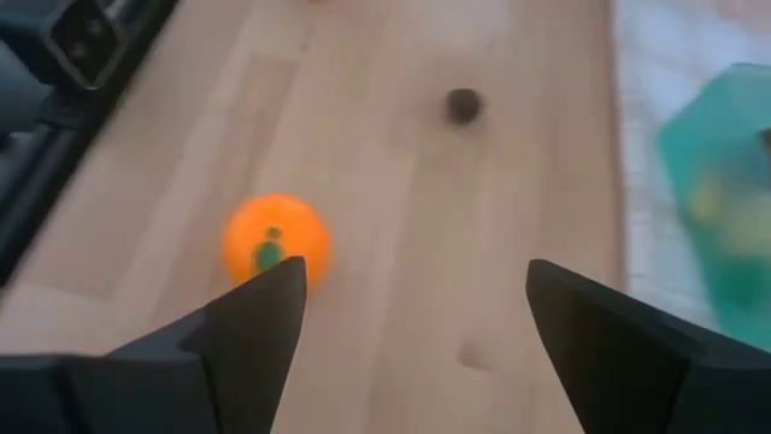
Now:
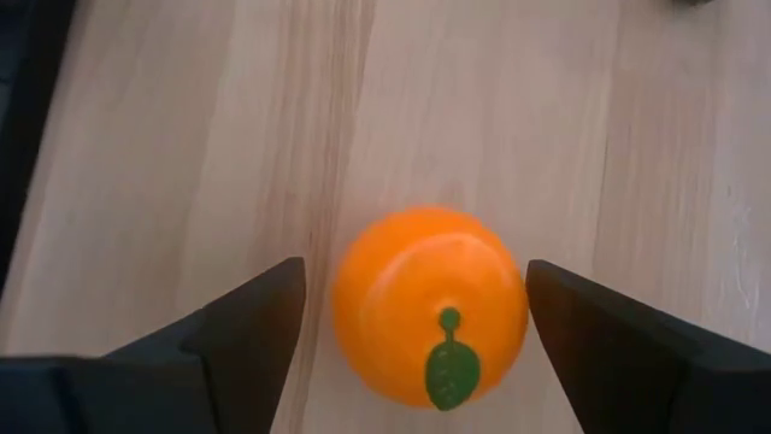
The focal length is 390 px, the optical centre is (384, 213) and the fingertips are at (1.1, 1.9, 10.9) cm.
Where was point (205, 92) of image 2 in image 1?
[180, 145]
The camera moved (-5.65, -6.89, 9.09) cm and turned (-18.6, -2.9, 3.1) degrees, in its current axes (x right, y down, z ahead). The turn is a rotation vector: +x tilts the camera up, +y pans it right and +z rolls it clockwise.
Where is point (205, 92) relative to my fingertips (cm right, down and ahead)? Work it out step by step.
Match in image 1: (180, 145)
Lens distortion: small
Corrected for the turn = (180, 145) rotated by (18.6, 2.9, -3.1) degrees = (176, 18)
Disparity in y = 18 - 92 = -74 px
Pixels from centre = 18 - 213 = -195 px
Depth = (focal length · move down - pixels from centre · move ahead) / disparity = (390 · (-6.89) - (-195) · 9.09) / (-74) = (-2687.1 - (-1772.55)) / (-74) = -914.55 / (-74) = 12.4 cm
Right of the camera = (x - centre x) · depth / focal length = (205 - 384) · 12.4 / 390 = -5.7 cm
Down from the camera = (y - centre y) · depth / focal length = (92 - 213) · 12.4 / 390 = -3.8 cm
From the fingertips = (right, down, depth) - fingertips = (-5.7, -3.8, 12.4) - (1.1, 1.9, 10.9) = (-6.8, -5.7, 1.5) cm
Is that point where the fingertips would close? no
